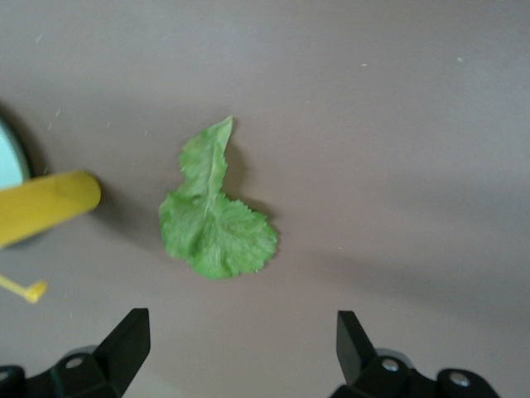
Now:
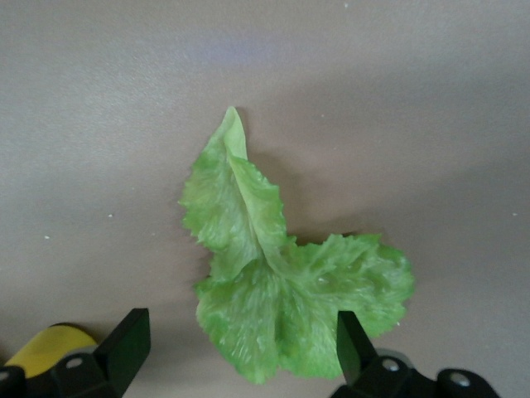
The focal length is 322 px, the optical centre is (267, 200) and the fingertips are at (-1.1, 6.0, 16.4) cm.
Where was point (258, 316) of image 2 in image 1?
[189, 223]
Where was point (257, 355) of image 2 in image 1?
[178, 241]
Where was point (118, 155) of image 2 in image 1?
[166, 105]
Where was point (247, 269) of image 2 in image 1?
[196, 197]
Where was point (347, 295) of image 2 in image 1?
[237, 240]
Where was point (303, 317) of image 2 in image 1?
[211, 238]
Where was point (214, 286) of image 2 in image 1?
[175, 196]
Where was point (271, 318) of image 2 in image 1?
[194, 228]
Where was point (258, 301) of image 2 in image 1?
[193, 216]
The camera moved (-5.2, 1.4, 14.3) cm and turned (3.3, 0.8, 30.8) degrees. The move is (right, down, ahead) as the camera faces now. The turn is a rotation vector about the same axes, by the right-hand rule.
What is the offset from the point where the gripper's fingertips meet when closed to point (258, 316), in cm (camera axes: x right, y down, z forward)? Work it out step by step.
Match in image 1: (189, 223)
Lens distortion: small
Corrected for the turn = (189, 223) rotated by (-3.3, -0.8, -30.8) degrees = (212, 279)
Disparity in x = 212 - 258 = -46 px
Pixels from centre = 212 - 267 = -55 px
Depth = (focal length * move right - pixels from centre * move ahead) / disparity = (322 * (-5.2) - (-55) * 14.3) / (-46) = (-1674.4 - (-786.5)) / (-46) = -887.9 / (-46) = 19.3 cm
Right of the camera = (x - centre x) * depth / focal length = (258 - 267) * 19.3 / 322 = -0.5 cm
Down from the camera = (y - centre y) * depth / focal length = (316 - 200) * 19.3 / 322 = 7.0 cm
Offset = (right, down, depth) - fingertips = (-0.5, 7.0, 19.3) - (-1.1, 6.0, 16.4) = (0.6, 1.0, 2.9) cm
Between the fingers? no
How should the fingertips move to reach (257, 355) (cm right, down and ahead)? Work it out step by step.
Match in image 1: (178, 241)
Lens distortion: small
Corrected for the turn = (178, 241) rotated by (-3.3, -0.8, -30.8) degrees = (211, 301)
Disparity in y = 301 - 355 = -54 px
Pixels from centre = 301 - 200 = 101 px
Depth = (focal length * move down - pixels from centre * move ahead) / disparity = (322 * 1.4 - 101 * 14.3) / (-54) = (450.8 - 1444.3) / (-54) = -993.5 / (-54) = 18.4 cm
Right of the camera = (x - centre x) * depth / focal length = (257 - 267) * 18.4 / 322 = -0.6 cm
Down from the camera = (y - centre y) * depth / focal length = (355 - 200) * 18.4 / 322 = 8.9 cm
Offset = (right, down, depth) - fingertips = (-0.6, 8.9, 18.4) - (-1.1, 6.0, 16.4) = (0.5, 2.9, 2.0) cm
Between the fingers? no
